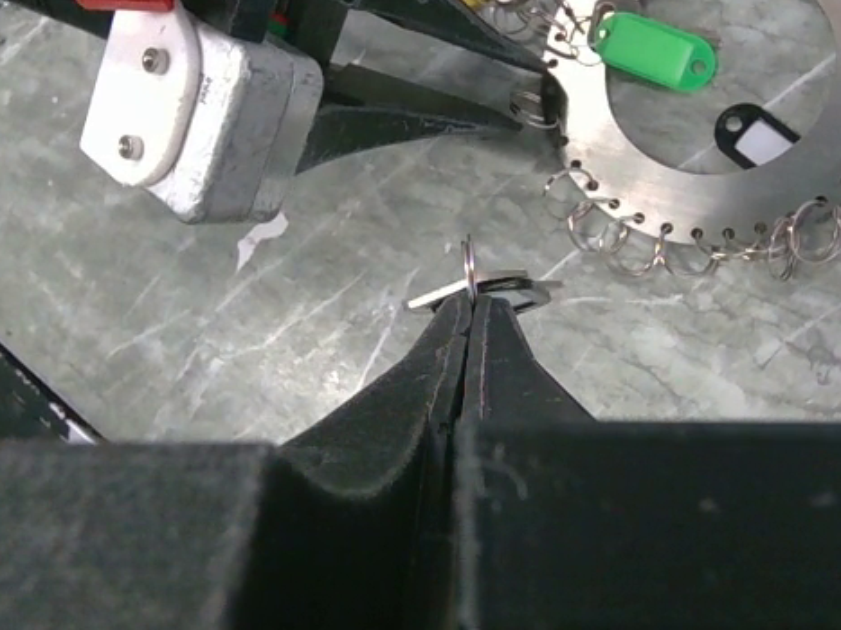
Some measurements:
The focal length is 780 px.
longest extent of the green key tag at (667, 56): 0.048 m.
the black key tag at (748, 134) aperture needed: 0.027 m.
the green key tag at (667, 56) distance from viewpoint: 0.306 m.
